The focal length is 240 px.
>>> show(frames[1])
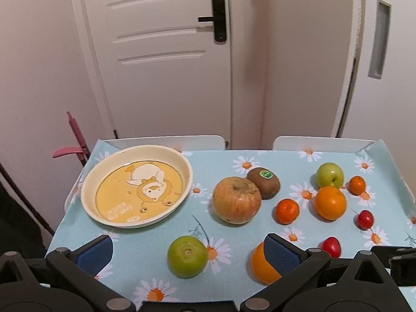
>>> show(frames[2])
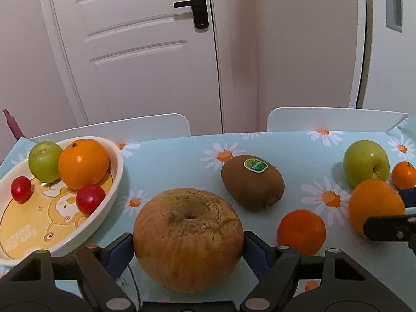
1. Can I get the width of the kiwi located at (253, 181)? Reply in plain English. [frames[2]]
My estimate is 47 mm.
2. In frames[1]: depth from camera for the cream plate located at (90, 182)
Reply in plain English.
Somewhere near 421 mm.
